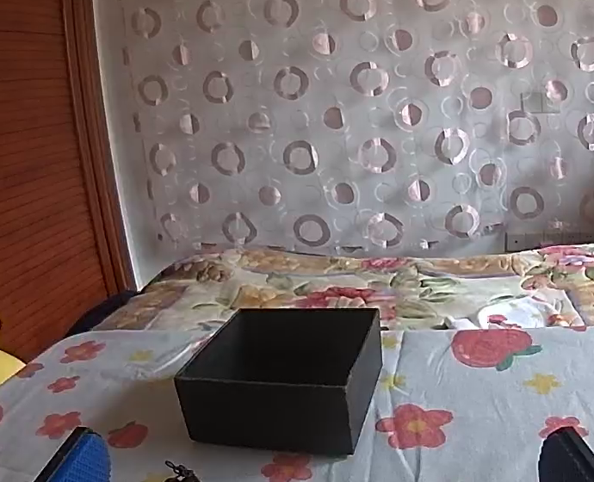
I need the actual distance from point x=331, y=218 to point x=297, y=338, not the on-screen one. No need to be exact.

186 centimeters

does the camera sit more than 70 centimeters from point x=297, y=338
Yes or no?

no

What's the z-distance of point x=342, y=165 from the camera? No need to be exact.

223 centimeters

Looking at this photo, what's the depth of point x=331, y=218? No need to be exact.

230 centimeters

